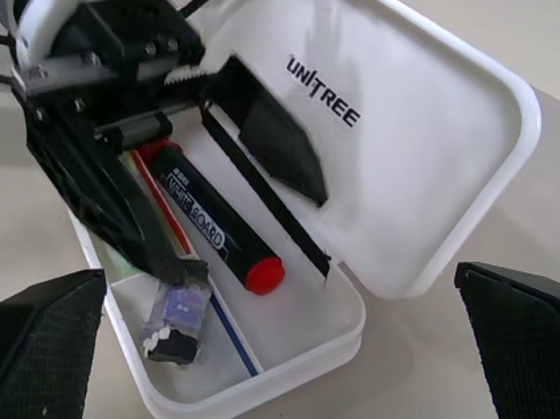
The red marker at pixel x=211, y=225 is roughly 1.7 cm across.
The z-distance from the camera to the red marker at pixel x=211, y=225 is 21.7 cm.
The direct distance between the red marker at pixel x=211, y=225 and the tiny grey-purple cap at pixel x=176, y=321 works out to 5.1 cm.
